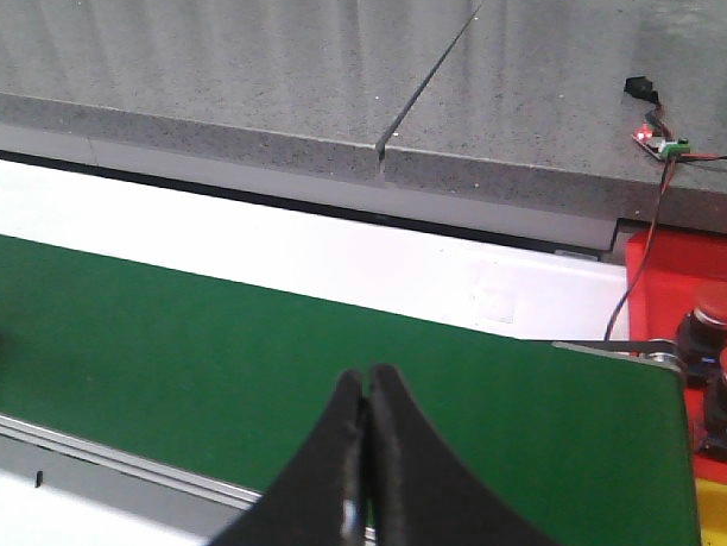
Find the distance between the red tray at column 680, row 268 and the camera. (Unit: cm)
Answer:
approximately 53.3 cm
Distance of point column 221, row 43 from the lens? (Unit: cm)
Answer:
approximately 78.4 cm
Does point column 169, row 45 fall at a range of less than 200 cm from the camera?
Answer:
yes
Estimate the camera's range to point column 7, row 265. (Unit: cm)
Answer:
approximately 46.6 cm
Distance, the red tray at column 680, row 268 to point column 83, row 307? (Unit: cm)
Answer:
approximately 50.0 cm
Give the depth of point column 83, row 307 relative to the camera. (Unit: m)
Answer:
approximately 0.424 m
